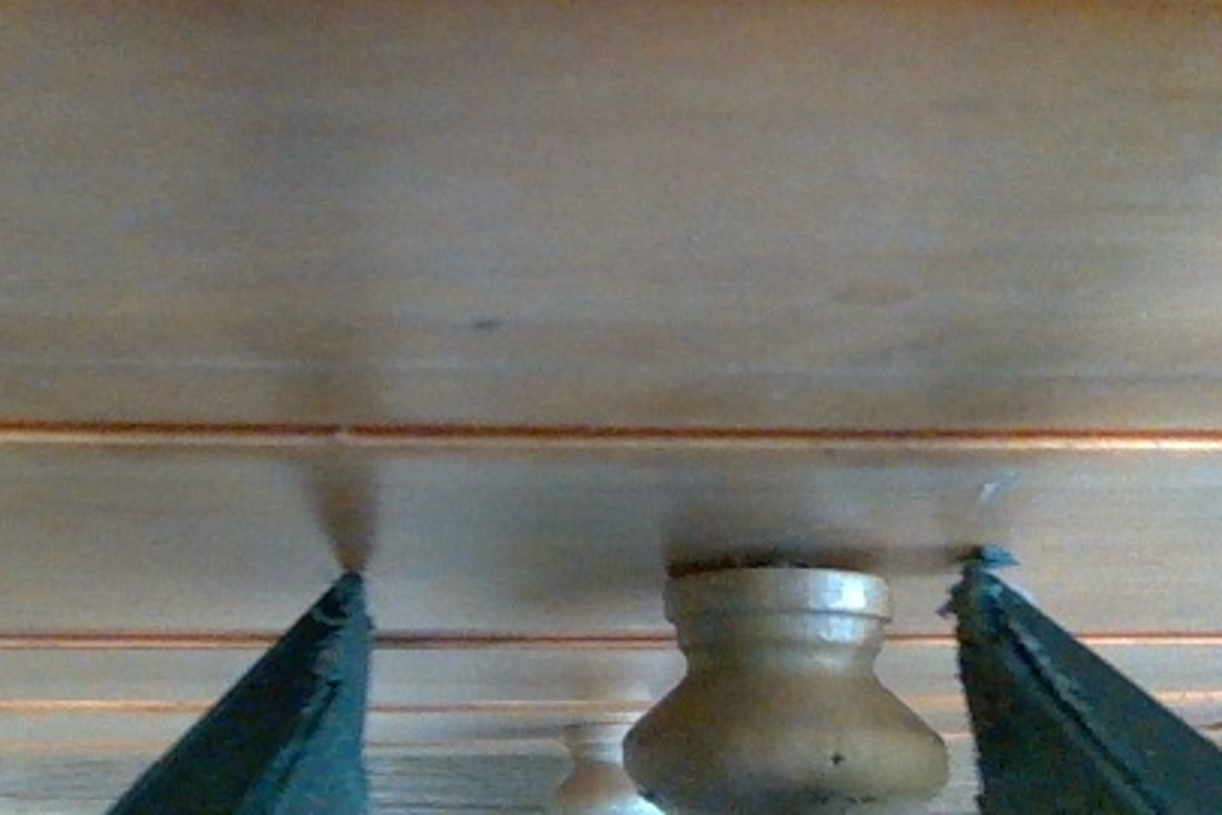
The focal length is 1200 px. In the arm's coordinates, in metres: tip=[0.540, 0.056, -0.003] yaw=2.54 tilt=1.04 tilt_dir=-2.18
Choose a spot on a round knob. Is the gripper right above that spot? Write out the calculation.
Round knob: at (787, 711)
Spot straight below the gripper: (640, 599)
Error right in the image ~ 0.011 m
Error up in the image ~ -0.011 m
Image right, in the arm's axes = (cos(yaw), sin(yaw)) = (cos(2.54), sin(2.54)) = (-0.824, 0.566)
Image up, in the arm's axes = (-sin(yaw), cos(yaw)) = (-0.566, -0.824)
Move = error right * image right + error up * image up = 0.011 * (-0.824, 0.566) + (-0.011) * (-0.566, -0.824) = (-0.003, 0.015) m
Target = tip + move = (0.540, 0.056) + (-0.003, 0.015) = (0.537, 0.071) m
Distance to move = sqrt((-0.003)**2 + 0.015**2) = 0.015 m
Lined up (within 0.02 m)? 0.015 < 0.02, so yes
